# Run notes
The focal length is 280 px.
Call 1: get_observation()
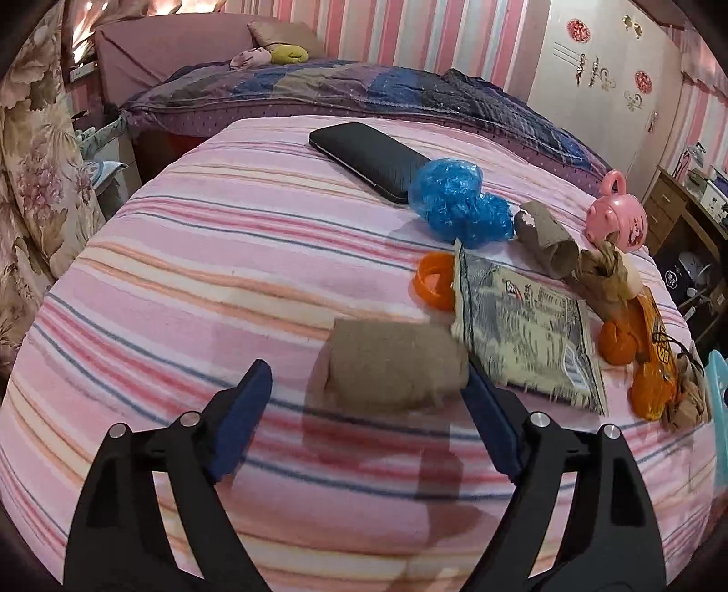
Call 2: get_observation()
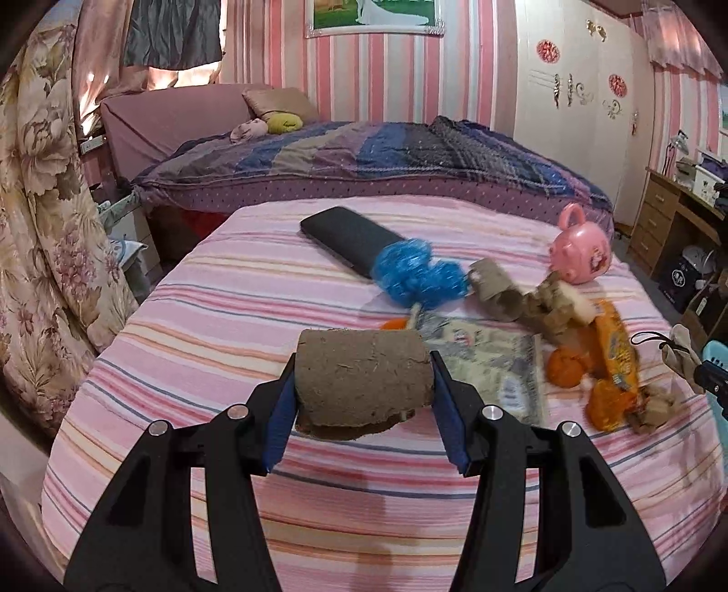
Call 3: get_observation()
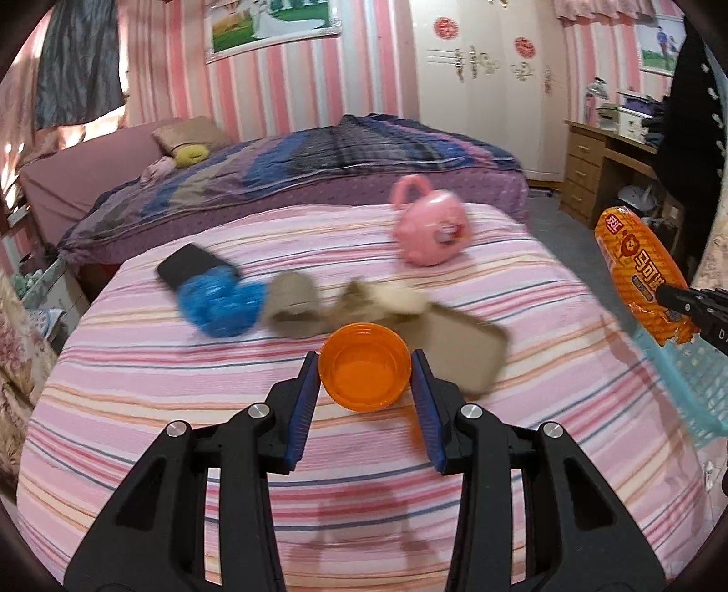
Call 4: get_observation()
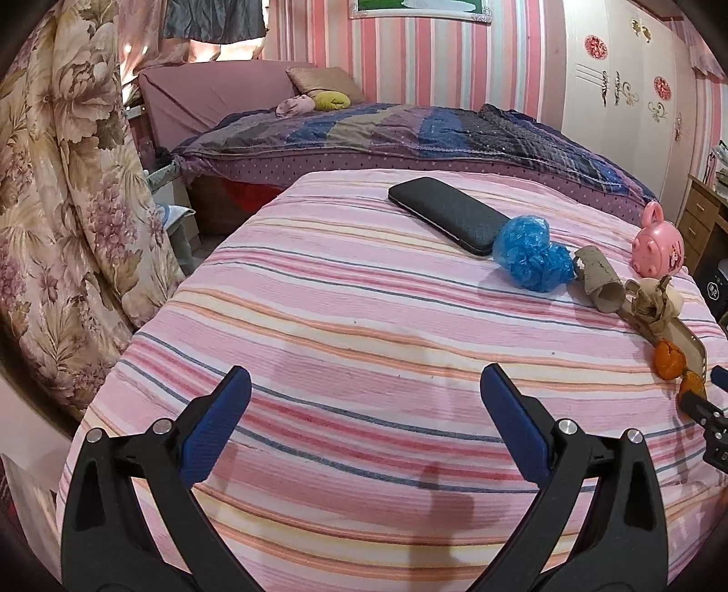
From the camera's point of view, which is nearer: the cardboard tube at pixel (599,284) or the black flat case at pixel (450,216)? The cardboard tube
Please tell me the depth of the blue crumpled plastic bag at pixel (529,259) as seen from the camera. 0.203 metres
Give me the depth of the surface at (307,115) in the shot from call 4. 1.253 metres
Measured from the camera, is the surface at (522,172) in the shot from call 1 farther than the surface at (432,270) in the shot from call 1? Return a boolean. True
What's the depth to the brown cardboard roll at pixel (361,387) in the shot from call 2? 0.098 metres
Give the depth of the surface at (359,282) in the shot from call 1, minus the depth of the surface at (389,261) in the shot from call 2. -0.086 metres
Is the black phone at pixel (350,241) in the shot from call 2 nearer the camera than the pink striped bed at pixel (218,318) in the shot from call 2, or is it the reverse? The pink striped bed
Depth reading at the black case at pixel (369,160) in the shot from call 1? 0.255 metres
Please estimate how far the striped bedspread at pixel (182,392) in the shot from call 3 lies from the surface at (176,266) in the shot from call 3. 0.213 metres
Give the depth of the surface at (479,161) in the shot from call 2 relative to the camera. 0.823 metres
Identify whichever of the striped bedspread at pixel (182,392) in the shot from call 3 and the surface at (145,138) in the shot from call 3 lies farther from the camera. The surface at (145,138) in the shot from call 3
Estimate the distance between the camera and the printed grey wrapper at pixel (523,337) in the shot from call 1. 0.133 metres
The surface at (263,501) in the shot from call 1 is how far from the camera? 0.082 metres
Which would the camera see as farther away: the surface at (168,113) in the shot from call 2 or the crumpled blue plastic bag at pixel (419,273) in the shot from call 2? The surface at (168,113) in the shot from call 2
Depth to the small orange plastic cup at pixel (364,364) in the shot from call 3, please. 0.118 metres
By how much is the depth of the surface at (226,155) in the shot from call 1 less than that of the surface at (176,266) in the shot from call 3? 0.071 metres
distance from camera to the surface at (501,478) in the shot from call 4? 0.108 metres
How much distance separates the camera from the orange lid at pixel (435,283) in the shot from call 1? 0.171 metres
